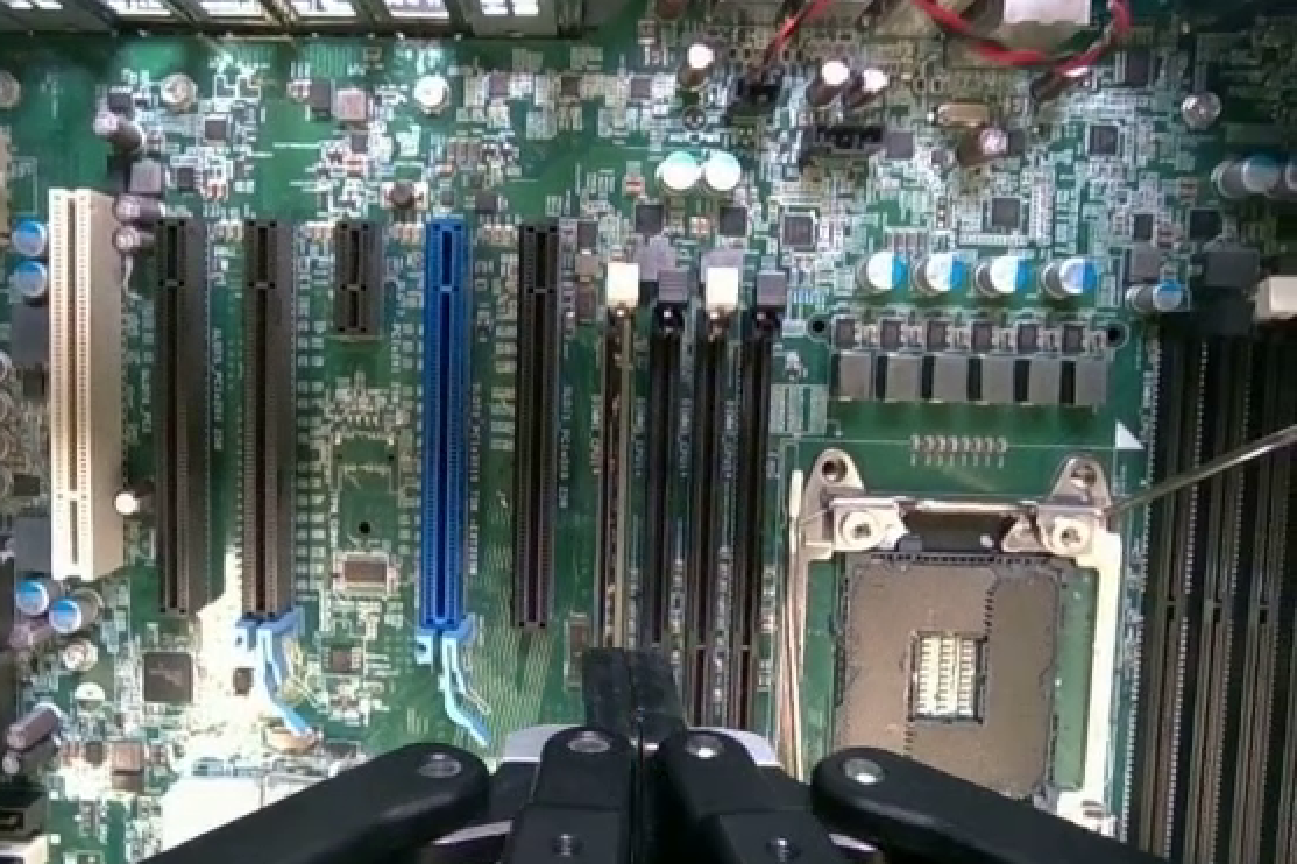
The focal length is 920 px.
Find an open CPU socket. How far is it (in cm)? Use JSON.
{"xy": [951, 660], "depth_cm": 20.7}
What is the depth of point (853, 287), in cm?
20.4
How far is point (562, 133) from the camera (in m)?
0.20
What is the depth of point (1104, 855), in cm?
8.5
